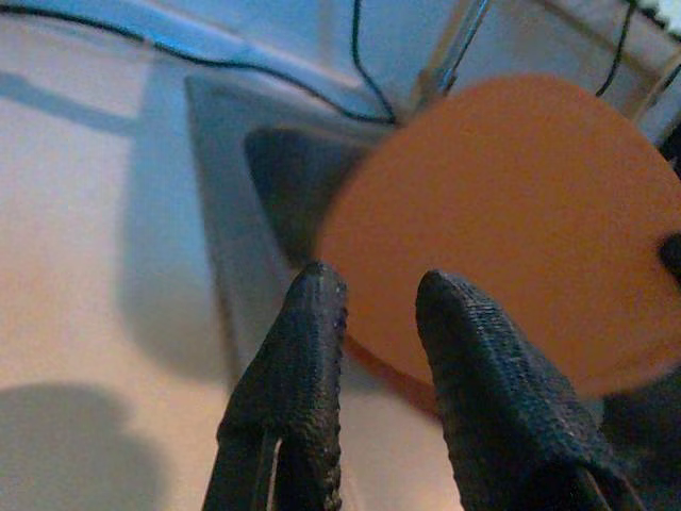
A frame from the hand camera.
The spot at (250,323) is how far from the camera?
15.8 cm
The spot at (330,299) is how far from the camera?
8.4 cm
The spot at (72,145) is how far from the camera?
21.5 cm
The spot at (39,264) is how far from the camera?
14.6 cm
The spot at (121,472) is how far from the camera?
10.4 cm
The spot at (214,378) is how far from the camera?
13.7 cm
